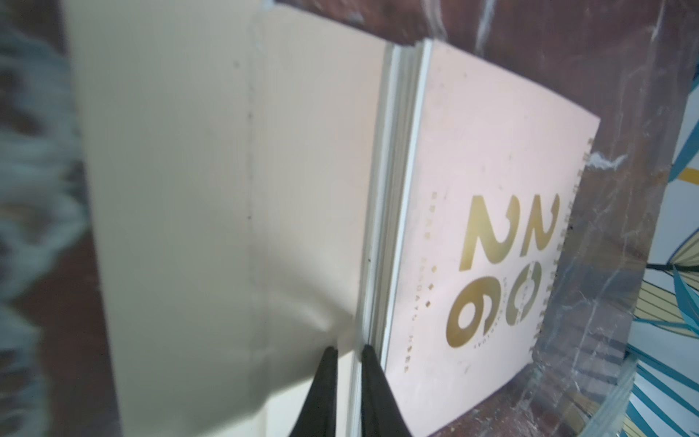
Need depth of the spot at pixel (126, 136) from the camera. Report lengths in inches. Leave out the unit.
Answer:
2.3
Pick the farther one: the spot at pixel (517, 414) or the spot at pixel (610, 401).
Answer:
spot at pixel (610, 401)
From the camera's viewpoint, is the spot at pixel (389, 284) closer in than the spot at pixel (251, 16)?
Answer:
Nope
